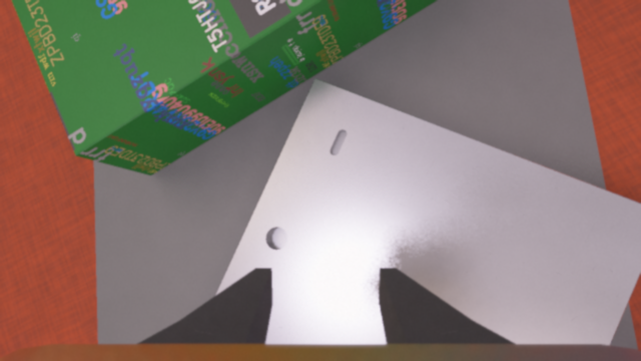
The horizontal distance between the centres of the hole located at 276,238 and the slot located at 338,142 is 6.7 centimetres.
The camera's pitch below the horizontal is 75°.
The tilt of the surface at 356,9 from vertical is 0°.
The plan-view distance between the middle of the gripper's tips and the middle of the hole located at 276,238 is 6.1 centimetres.
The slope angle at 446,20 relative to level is 0°.
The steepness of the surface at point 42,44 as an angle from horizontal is 0°.
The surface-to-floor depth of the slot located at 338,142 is 0.6 centimetres.
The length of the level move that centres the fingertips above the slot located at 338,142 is 7.5 centimetres.
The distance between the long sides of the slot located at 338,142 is 0.6 centimetres.
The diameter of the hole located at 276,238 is 1.4 centimetres.
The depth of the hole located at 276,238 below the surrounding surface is 1.0 centimetres.
